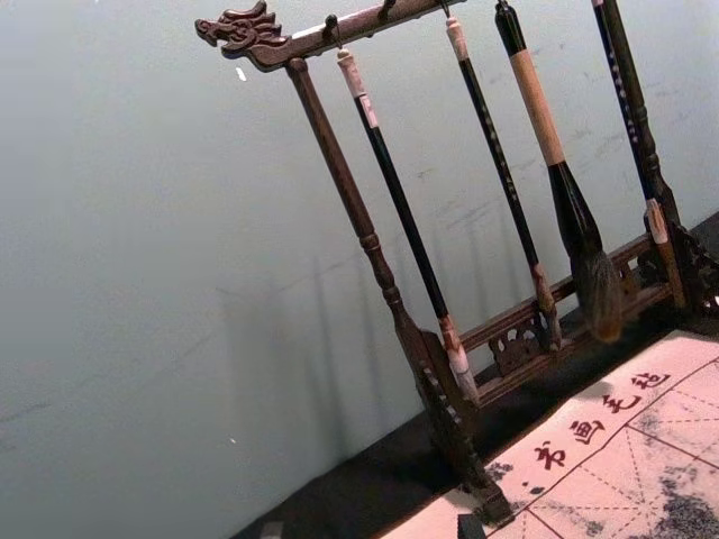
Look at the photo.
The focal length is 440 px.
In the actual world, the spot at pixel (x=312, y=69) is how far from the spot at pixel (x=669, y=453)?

0.349 metres

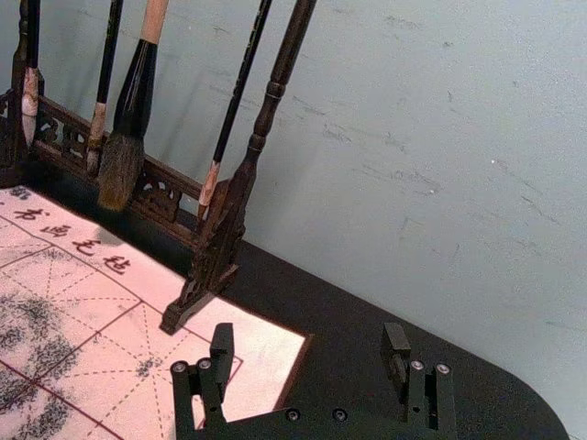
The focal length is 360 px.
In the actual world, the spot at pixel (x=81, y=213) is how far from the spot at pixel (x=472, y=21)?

0.425 metres

